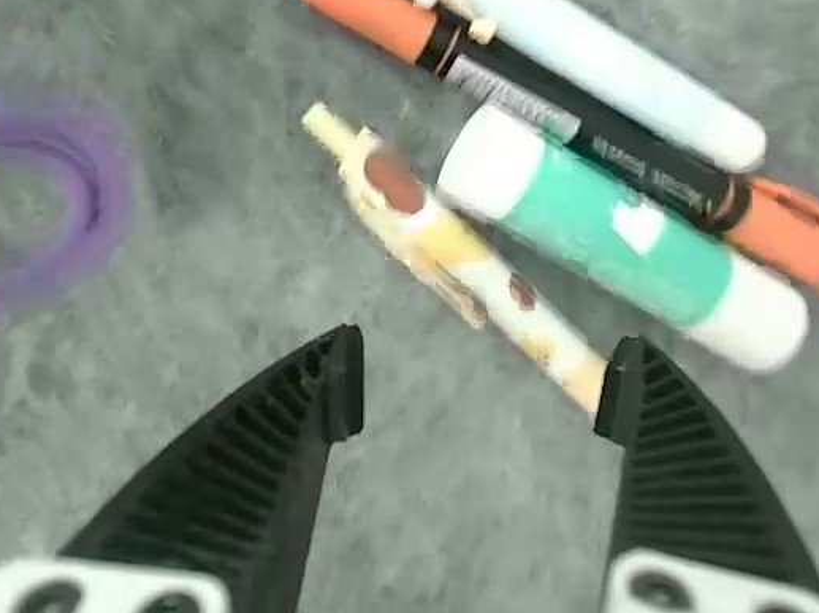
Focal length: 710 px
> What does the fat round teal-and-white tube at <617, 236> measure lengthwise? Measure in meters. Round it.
0.08m
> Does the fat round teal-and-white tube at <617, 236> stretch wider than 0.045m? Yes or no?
No
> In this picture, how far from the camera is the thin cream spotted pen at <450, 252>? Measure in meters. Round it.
0.15m
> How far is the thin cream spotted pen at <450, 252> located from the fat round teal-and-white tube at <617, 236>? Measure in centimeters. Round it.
3cm
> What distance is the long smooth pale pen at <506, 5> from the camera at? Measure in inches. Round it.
5in
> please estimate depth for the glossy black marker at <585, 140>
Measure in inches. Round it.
6in
